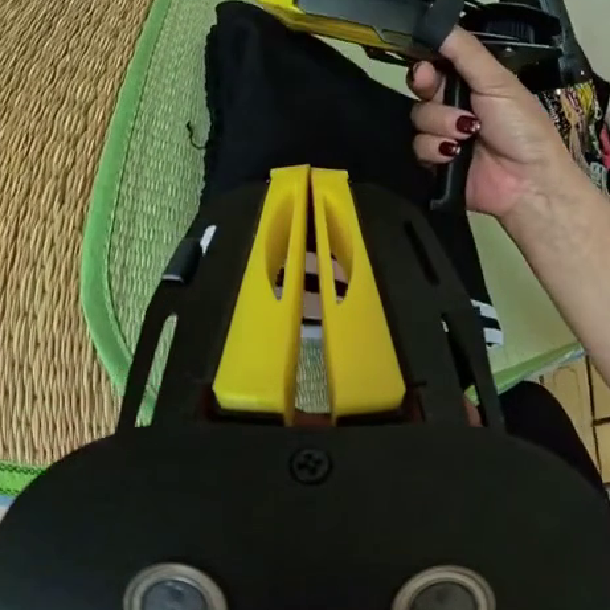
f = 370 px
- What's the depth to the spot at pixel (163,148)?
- About 23.1 cm.
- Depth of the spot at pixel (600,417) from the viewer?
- About 177.6 cm.
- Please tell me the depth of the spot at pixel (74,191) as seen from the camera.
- About 18.9 cm.
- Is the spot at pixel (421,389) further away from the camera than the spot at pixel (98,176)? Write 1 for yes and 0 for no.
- 0
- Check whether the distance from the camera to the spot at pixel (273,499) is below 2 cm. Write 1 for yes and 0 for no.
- 0
